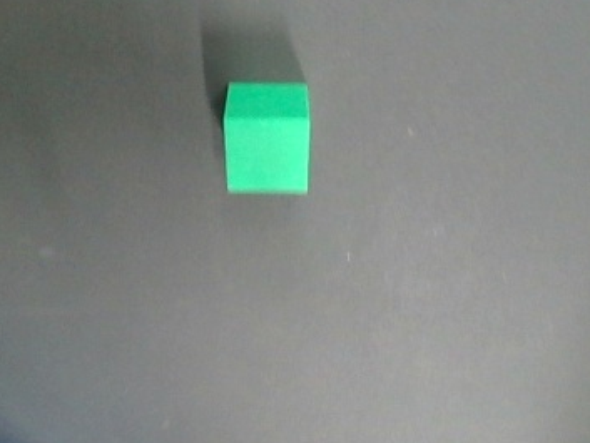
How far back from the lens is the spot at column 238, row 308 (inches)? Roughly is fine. I'd estimate 15 in.
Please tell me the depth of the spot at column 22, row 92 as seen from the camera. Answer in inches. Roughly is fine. Its depth is about 11 in.
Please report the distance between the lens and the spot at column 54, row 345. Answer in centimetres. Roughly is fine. Depth: 38 cm.
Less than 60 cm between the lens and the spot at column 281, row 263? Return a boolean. true
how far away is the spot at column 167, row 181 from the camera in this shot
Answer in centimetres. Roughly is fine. Maybe 32 cm.
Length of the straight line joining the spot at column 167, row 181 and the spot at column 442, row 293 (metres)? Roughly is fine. It comes to 0.16 m.
